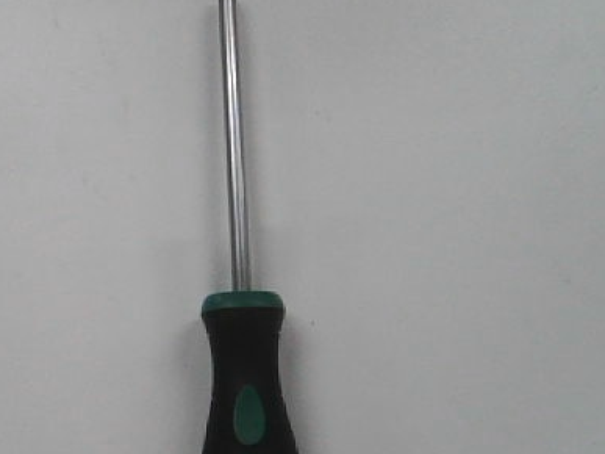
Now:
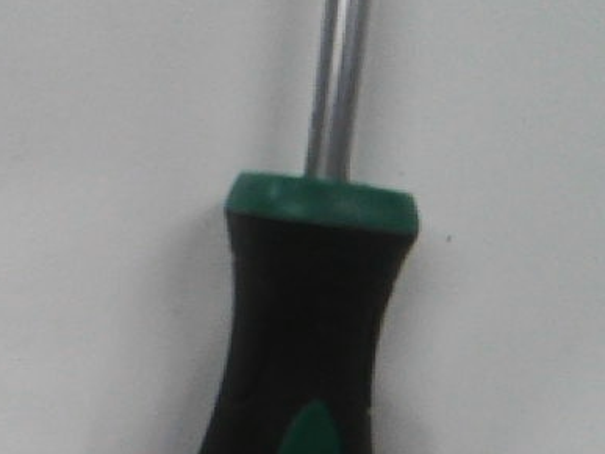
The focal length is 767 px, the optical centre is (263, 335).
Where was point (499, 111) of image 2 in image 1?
[333, 265]
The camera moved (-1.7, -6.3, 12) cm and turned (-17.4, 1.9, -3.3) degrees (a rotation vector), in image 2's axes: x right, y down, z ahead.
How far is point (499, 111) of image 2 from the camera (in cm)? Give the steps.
In image 1: (333, 265)
Lens distortion: small
With the camera's turn undone = (333, 265) rotated by (17.4, -1.9, 3.3) degrees = (323, 20)
Shift in x = 323 − 499 = -176 px
Pixels from centre = 323 − 263 = 60 px
Depth = (focal length × move right − pixels from centre × move ahead) ÷ shift = (767 × (-1.7) − 60 × 12) ÷ (-176) = (-1303.9 − 720) ÷ (-176) = -2023.9 ÷ (-176) = 11.5 cm
